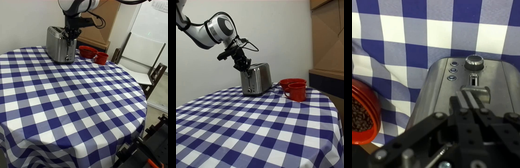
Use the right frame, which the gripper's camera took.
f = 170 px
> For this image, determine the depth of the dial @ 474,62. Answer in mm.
Somewhere near 228 millimetres.
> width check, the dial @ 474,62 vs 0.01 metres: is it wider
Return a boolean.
True
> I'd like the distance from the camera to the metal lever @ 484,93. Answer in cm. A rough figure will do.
It's 18 centimetres away.
